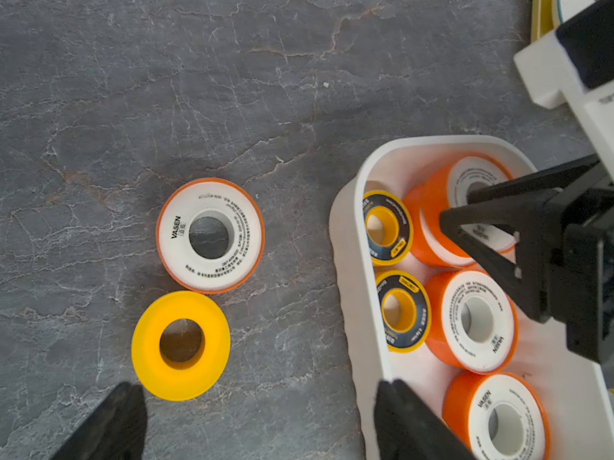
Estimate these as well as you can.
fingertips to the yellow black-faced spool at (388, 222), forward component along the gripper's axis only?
18.3 cm in the pointing direction.

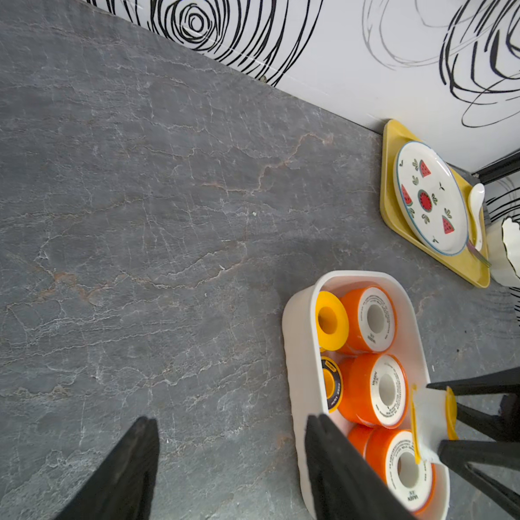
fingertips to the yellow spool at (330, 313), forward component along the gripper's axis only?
19.7 cm in the pointing direction.

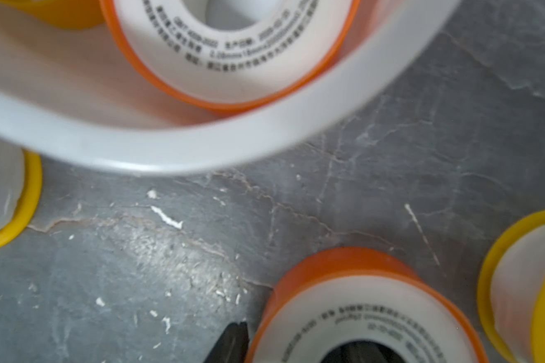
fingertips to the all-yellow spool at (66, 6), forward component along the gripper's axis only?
3.9 cm in the pointing direction.

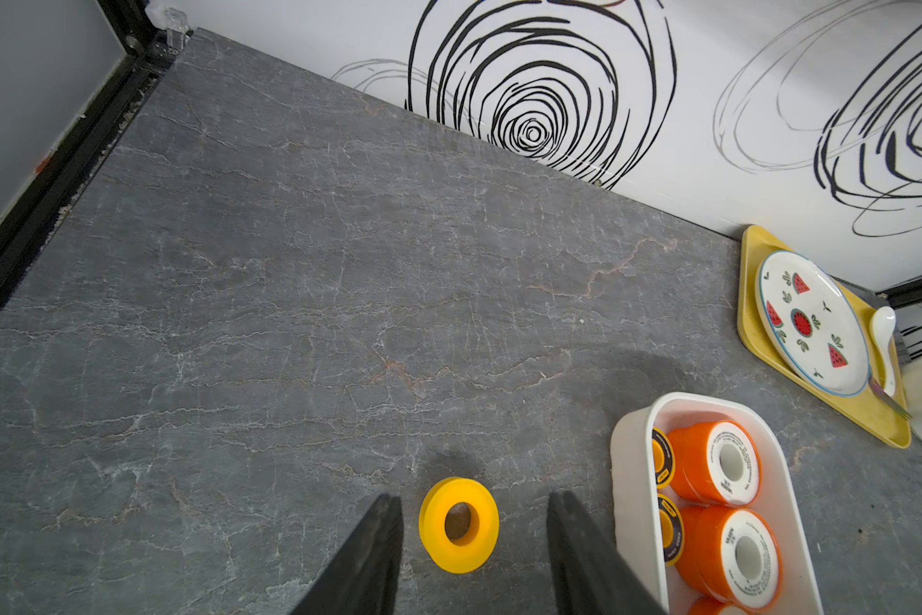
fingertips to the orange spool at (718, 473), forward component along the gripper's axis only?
15.7 cm in the pointing direction.

